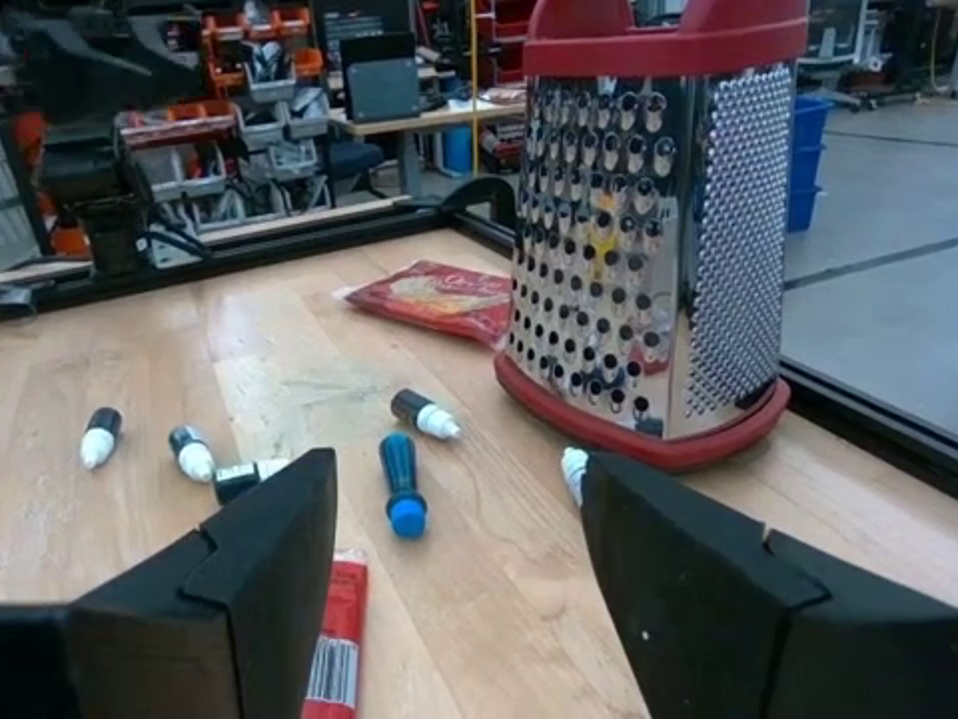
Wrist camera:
Q1. fingers -> the red packet seen at column 336, row 662: lateral, vertical, depth? Tell me briefly.
A1. Go 3.2cm left, 13.1cm down and 8.7cm forward.

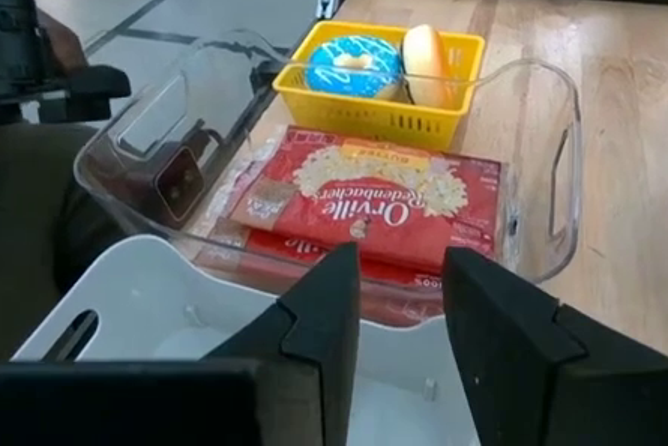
Q2. fingers -> the blue-iced donut seen at column 355, row 50: lateral, vertical, depth? Tell me briefly.
A2. Go 0.9cm left, 1.3cm up and 31.5cm forward.

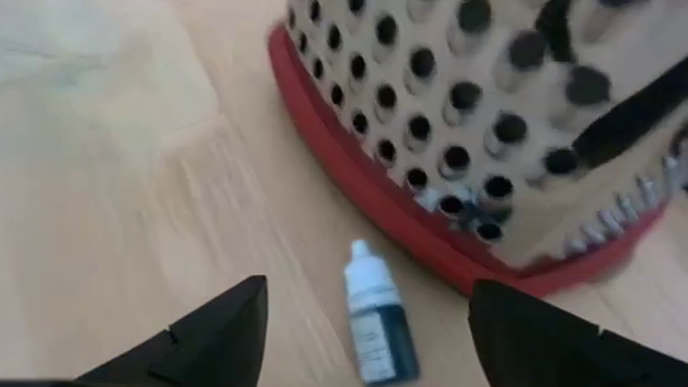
Q3. fingers -> the small dropper bottle seen at column 390, row 367: lateral, vertical, depth? Tell me briefly.
A3. Go 0.8cm right, 2.9cm down and 0.6cm forward.

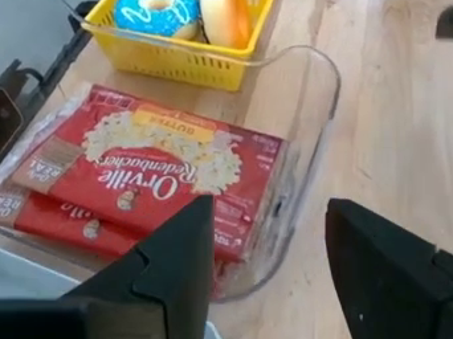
Q4. fingers -> the blue-iced donut seen at column 155, row 9: lateral, vertical, depth? Tell me briefly.
A4. Go 7.4cm left, 2.9cm up and 29.4cm forward.

